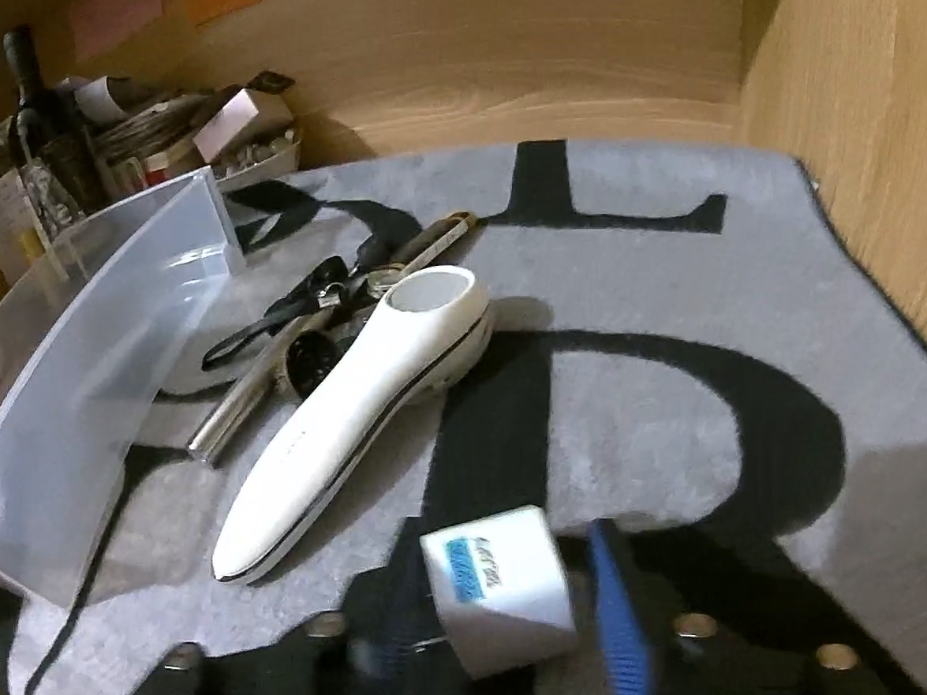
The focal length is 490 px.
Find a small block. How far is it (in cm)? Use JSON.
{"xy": [498, 586], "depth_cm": 11.1}
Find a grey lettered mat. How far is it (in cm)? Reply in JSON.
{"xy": [676, 301], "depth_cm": 21.9}
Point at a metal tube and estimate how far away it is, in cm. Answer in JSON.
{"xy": [233, 412], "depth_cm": 18.4}
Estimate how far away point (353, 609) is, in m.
0.081
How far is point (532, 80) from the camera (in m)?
0.367
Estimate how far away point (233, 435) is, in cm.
18.5
